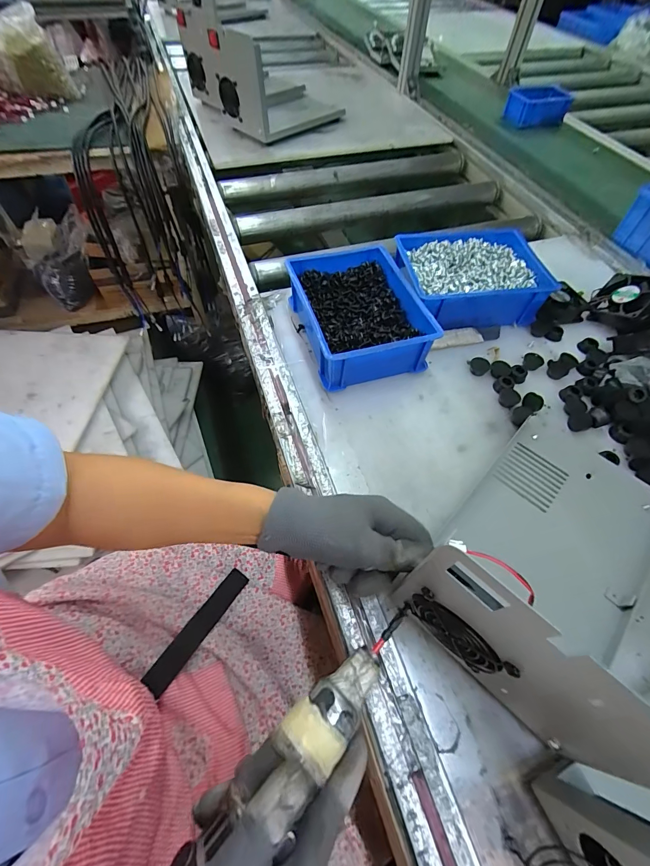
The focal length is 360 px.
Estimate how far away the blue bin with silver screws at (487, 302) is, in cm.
52.8
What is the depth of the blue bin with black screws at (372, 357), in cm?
48.1
